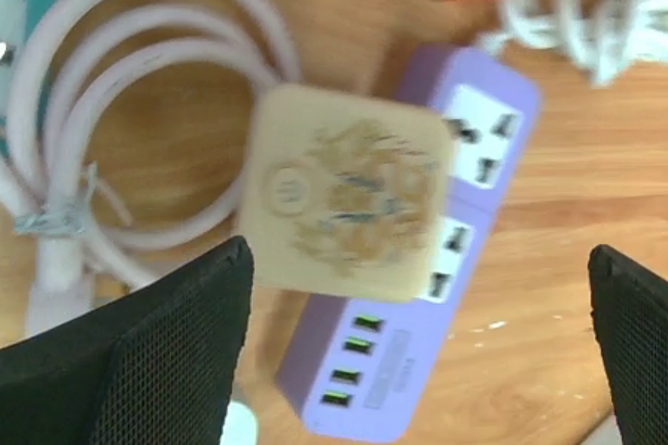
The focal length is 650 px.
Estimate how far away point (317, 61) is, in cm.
24.7
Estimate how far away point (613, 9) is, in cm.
27.4
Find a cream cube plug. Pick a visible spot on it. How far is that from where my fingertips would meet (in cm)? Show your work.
Where the fingertips would meet: pixel (417, 247), depth ≈ 14.9 cm
Cream cube plug: pixel (350, 154), depth ≈ 17.4 cm
Forward = object depth − fingertip depth = 17.4 − 14.9 = 2.5 cm
Right of the fingertips ≈ -1.8 cm
Down from the fingertips ≈ -2.2 cm
Straight-line distance = √(forward² + right² + down²) = √(2.5² + (-1.8)² + (-2.2)²) = 3.8 cm
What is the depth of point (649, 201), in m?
0.352
